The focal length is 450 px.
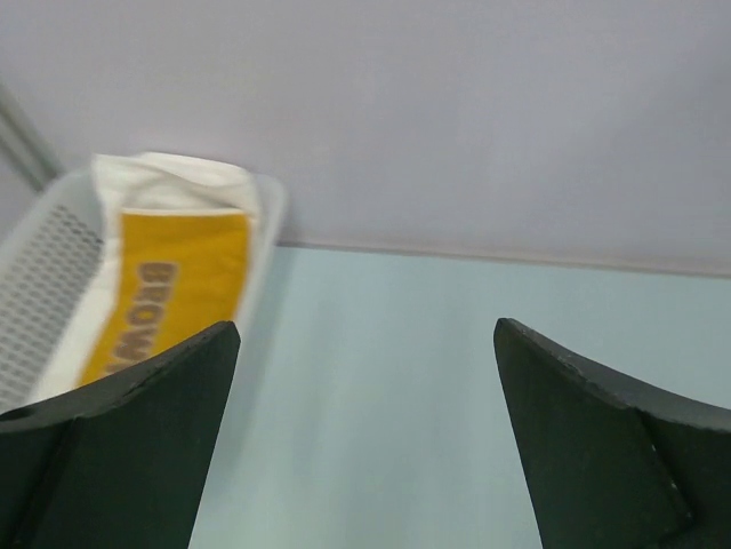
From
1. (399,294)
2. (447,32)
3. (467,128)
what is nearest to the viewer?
(447,32)

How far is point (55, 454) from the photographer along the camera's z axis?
0.064m

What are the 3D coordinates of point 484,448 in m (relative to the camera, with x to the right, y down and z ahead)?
(0.105, 0.155, 0.403)

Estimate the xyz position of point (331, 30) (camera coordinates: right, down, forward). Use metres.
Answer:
(-0.028, -0.187, 0.335)

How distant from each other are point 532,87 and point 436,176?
121 millimetres

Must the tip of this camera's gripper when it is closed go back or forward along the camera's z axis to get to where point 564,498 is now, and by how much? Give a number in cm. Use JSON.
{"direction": "back", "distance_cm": 5.1}

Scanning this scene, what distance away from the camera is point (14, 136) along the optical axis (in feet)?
1.522

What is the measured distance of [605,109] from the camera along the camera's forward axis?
35.9 centimetres

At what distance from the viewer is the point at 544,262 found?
0.523 meters

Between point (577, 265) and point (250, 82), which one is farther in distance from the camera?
point (577, 265)

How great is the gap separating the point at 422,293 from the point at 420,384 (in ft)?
0.357

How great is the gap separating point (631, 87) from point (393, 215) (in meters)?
0.248

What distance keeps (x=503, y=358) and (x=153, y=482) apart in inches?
4.05

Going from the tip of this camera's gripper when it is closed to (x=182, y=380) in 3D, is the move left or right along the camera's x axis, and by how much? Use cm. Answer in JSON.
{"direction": "left", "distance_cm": 4.3}

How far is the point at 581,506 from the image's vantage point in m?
0.090

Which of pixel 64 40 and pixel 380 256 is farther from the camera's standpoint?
pixel 380 256

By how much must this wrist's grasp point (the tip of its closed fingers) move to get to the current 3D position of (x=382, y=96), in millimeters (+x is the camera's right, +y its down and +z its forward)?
(13, -171, 228)

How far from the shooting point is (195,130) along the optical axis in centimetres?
43.7

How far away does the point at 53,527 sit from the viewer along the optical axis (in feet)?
0.221

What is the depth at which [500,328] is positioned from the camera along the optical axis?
148mm

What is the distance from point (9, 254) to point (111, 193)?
0.110 m

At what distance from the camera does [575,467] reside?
3.68 inches

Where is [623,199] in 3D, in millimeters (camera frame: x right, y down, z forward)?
(249, -77, 435)

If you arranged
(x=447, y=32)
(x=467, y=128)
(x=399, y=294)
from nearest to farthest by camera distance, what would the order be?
(x=447, y=32), (x=467, y=128), (x=399, y=294)

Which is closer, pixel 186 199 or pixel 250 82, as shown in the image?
pixel 250 82

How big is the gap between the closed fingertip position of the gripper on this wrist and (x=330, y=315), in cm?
34.6

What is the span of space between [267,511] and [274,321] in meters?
0.189
